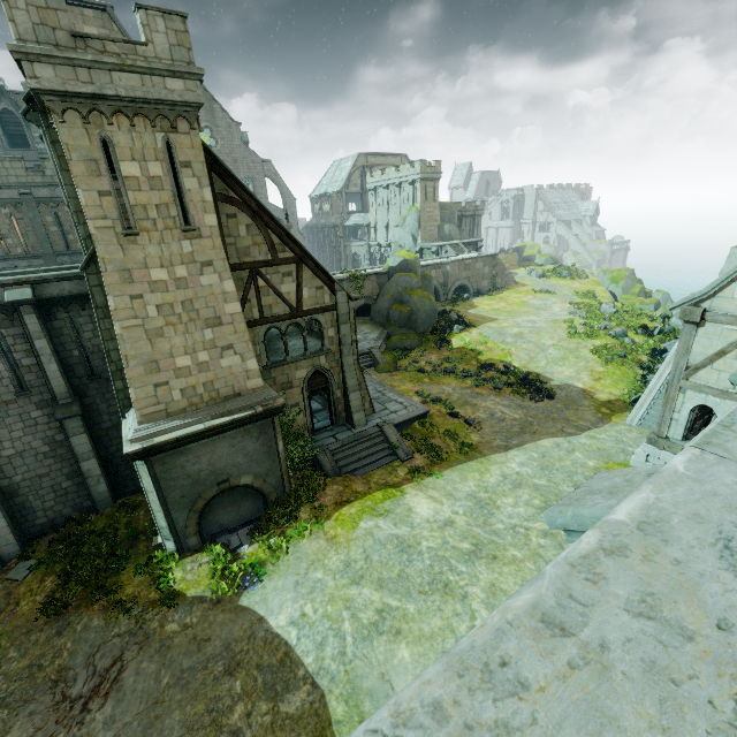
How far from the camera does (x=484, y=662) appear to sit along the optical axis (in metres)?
1.11

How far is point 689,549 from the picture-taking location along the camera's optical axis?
1.42 meters

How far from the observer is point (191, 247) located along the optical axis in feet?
39.1

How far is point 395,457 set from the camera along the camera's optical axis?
61.5 feet

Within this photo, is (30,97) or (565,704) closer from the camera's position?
(565,704)

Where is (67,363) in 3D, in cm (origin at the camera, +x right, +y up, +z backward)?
(-1187, 20, -1452)

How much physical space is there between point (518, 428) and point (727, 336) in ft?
32.3

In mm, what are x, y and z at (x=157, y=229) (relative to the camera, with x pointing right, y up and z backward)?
(-6483, 4257, -11305)

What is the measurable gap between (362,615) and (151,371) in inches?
402

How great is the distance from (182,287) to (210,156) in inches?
201

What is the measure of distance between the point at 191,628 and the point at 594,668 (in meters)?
14.0

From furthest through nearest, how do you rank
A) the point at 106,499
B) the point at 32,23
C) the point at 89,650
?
1. the point at 106,499
2. the point at 89,650
3. the point at 32,23

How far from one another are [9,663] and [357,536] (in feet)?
36.1

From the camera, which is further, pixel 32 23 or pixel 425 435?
pixel 425 435

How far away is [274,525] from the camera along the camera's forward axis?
15016 mm

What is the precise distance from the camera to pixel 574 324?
33.7m

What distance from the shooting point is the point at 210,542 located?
1457cm

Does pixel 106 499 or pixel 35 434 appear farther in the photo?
pixel 106 499

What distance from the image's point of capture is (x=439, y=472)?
58.0 ft

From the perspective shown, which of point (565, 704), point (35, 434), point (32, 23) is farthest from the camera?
point (35, 434)

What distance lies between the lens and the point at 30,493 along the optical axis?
1487cm

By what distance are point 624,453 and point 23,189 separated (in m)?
37.7

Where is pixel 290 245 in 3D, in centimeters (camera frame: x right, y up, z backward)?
(-333, 525, -1579)
